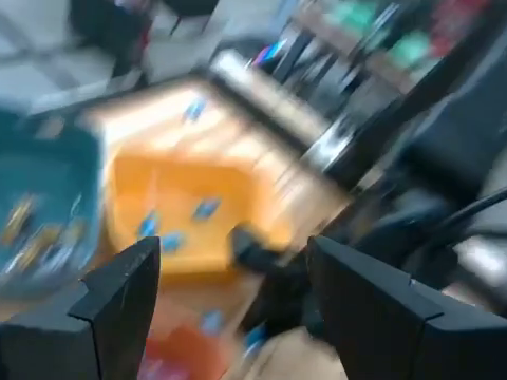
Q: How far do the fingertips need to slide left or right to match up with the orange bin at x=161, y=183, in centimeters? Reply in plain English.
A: The lateral move that lines the hand up with the orange bin at x=161, y=183 is 7.1 cm to the left.
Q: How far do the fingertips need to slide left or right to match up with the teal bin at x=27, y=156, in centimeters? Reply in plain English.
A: The lateral move that lines the hand up with the teal bin at x=27, y=156 is 23.3 cm to the left.
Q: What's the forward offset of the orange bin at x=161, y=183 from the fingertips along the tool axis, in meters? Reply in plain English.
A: The gripper's remaining advance to be level with the orange bin at x=161, y=183 is 0.327 m.
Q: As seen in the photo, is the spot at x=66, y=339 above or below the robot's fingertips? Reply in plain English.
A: In the photo, the spot at x=66, y=339 is below the robot's fingertips.
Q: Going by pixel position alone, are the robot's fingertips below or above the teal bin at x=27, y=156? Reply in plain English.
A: In the photo, the robot's fingertips are below the teal bin at x=27, y=156.
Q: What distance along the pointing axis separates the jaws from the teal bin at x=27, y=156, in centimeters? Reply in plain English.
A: Along the tool axis, the teal bin at x=27, y=156 sits beyond the tool tip by 31.5 cm.
